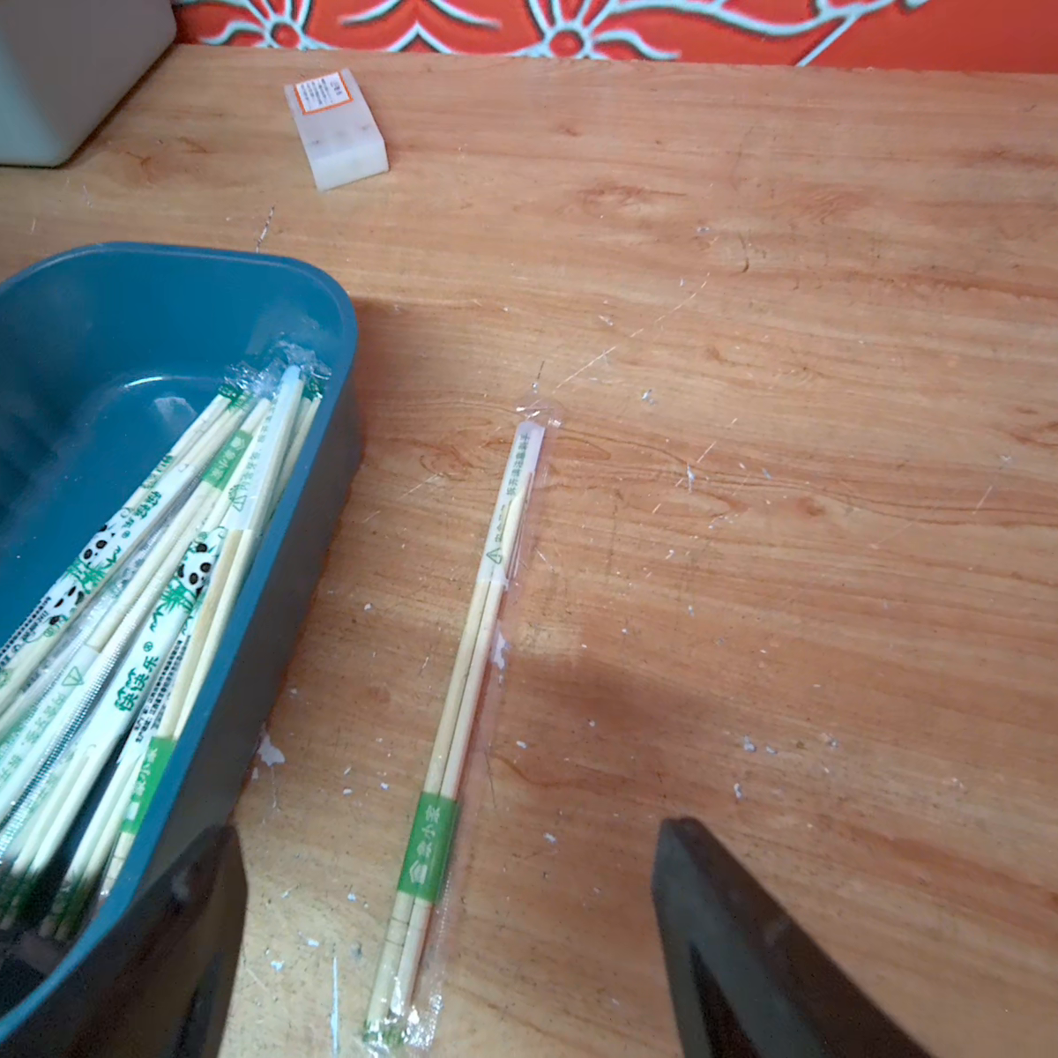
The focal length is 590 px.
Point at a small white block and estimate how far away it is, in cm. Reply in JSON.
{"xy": [328, 104], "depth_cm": 39.3}
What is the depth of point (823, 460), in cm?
24.8
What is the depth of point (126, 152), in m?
0.418
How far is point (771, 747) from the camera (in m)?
0.196
